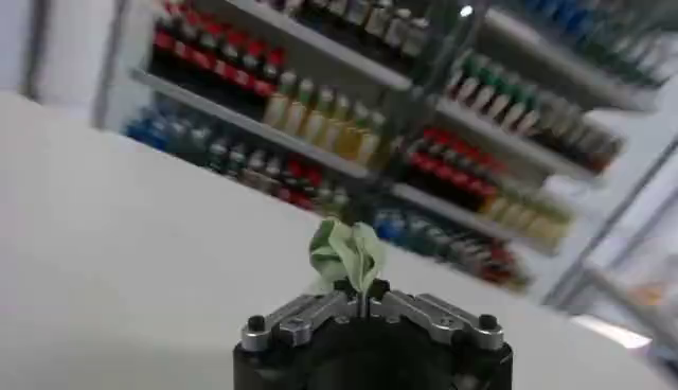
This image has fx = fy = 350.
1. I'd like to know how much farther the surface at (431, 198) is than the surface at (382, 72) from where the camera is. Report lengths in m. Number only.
0.19
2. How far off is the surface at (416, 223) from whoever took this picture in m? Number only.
1.50
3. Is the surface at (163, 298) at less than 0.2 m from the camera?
no
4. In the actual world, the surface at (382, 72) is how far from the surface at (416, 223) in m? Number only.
0.64
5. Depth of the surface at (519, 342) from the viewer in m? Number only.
0.57
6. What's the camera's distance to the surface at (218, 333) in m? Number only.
0.33
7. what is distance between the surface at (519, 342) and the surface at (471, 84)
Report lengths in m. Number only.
1.03
